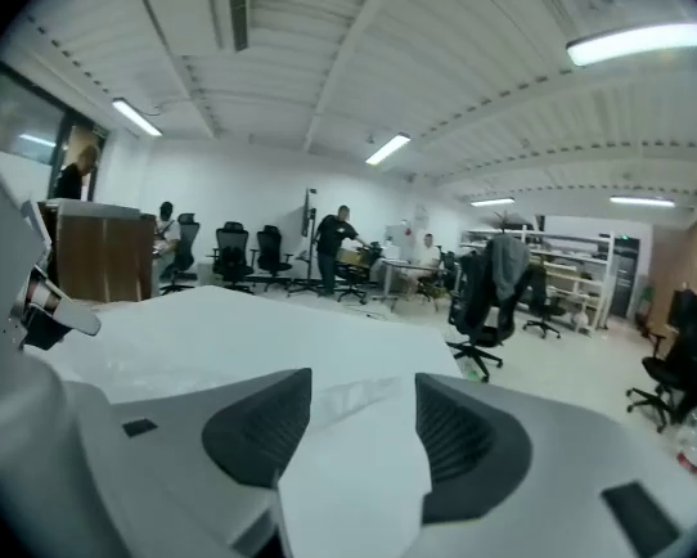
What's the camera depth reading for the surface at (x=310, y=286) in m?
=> 3.53
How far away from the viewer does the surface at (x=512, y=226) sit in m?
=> 3.89
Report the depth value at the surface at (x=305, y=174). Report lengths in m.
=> 3.49
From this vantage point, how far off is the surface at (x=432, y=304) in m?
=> 3.44
